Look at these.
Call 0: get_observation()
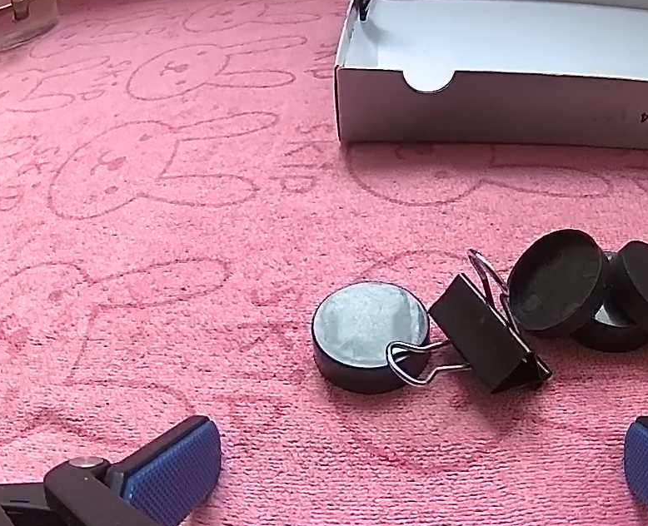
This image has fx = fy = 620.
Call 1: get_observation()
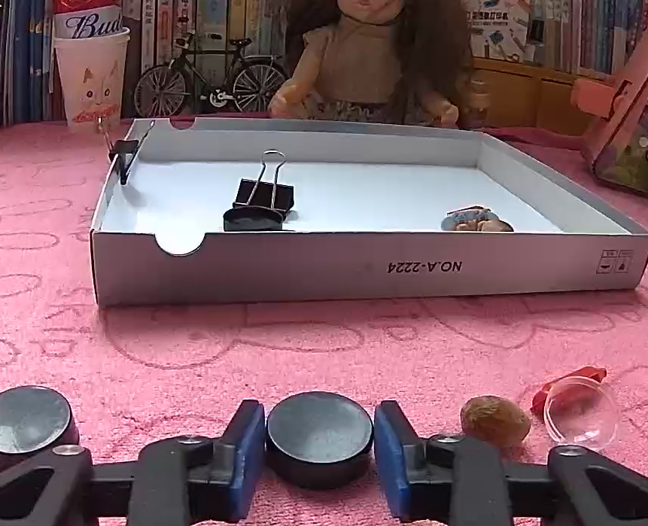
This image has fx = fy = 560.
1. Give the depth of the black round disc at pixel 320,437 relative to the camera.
6.1 in.
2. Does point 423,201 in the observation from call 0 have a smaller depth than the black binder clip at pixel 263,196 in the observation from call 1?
Yes.
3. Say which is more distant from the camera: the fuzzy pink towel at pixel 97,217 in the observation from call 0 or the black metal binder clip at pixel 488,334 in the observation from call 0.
The fuzzy pink towel.
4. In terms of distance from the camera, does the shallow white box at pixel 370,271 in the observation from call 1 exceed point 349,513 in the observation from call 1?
Yes.
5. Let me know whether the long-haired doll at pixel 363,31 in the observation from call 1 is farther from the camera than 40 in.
No.
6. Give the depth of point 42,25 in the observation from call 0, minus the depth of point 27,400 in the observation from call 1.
12.3 in.
